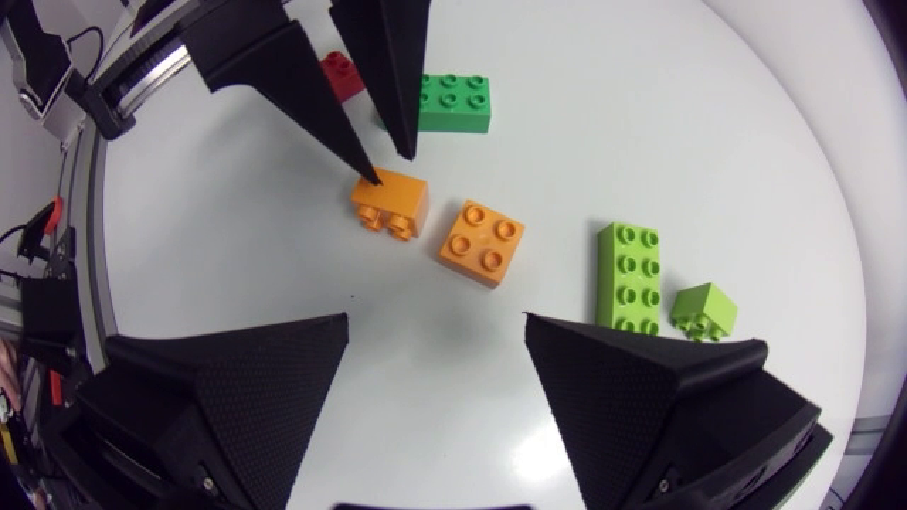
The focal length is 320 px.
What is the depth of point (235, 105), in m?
0.202
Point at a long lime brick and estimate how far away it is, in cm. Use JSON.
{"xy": [628, 276], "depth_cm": 14.4}
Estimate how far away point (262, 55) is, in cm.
6.7
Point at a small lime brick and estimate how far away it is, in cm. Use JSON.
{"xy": [703, 308], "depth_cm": 12.8}
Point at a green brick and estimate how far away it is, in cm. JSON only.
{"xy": [454, 104], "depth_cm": 17.0}
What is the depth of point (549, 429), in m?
0.140
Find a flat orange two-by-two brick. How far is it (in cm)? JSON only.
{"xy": [482, 242], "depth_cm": 14.9}
